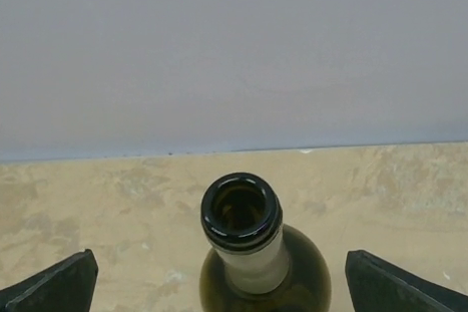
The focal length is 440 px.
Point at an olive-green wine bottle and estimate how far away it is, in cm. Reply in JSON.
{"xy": [265, 283], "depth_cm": 19.0}
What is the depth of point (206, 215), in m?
0.15
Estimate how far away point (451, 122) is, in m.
0.46
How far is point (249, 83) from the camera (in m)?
0.42
